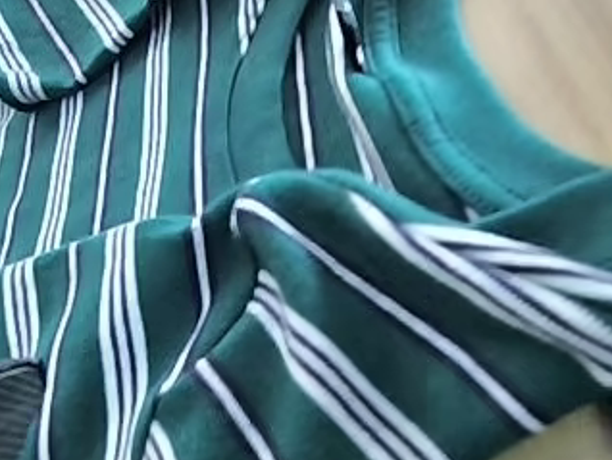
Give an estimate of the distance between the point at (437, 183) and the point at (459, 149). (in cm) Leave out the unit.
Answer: 0.9
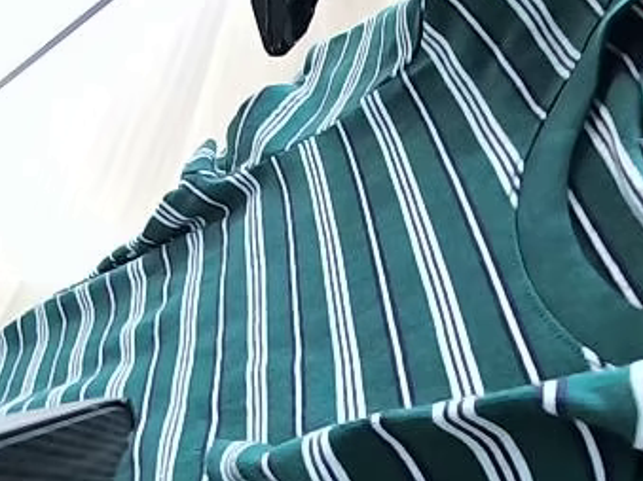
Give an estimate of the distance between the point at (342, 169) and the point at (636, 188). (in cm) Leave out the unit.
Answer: 13.1
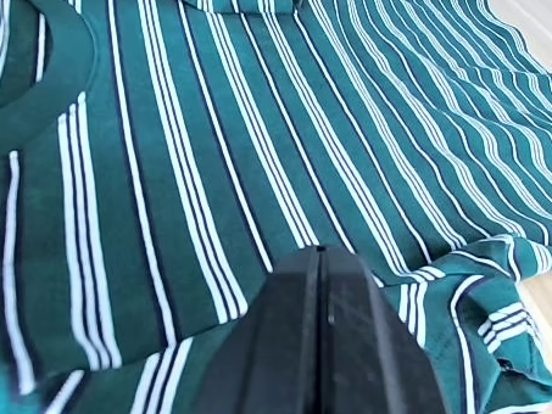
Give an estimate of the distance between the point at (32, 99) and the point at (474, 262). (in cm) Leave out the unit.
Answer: 21.1
